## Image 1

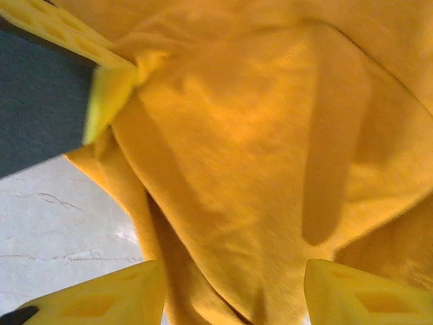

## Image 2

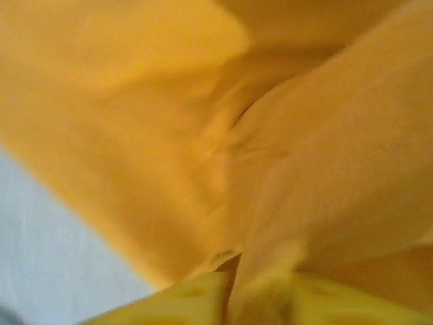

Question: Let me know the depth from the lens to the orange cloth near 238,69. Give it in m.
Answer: The photo places the orange cloth near 238,69 at a depth of 0.19 m.

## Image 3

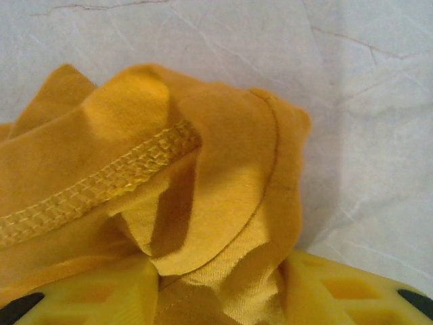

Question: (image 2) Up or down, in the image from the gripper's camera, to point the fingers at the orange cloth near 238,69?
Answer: For the jaws to point directly at the orange cloth near 238,69, the camera frame direction is up.

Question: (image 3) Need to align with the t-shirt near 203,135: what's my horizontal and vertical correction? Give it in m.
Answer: Aligning the claw with the t-shirt near 203,135 in the tool frame takes 0.00 m to the left and 0.05 m up.

